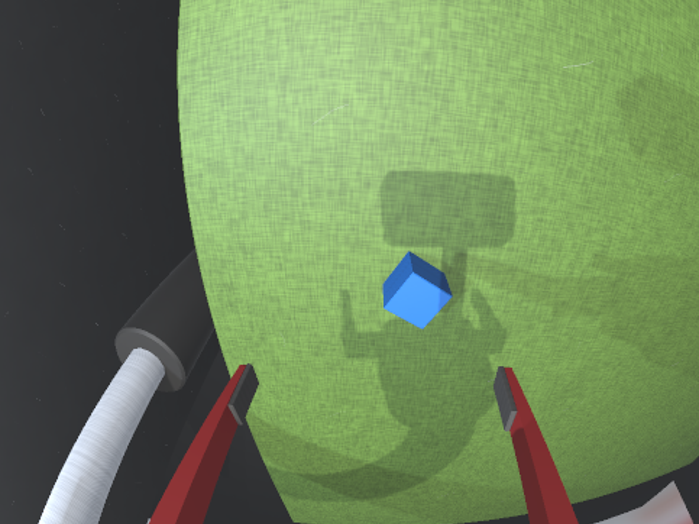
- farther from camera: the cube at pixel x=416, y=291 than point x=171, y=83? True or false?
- False.
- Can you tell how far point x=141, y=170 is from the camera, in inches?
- The depth is 23.3 inches.
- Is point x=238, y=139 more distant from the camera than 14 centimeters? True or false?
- True.
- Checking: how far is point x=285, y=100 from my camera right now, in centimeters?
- The camera is 20.1 centimeters from point x=285, y=100.
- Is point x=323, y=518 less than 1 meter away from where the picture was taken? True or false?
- True.
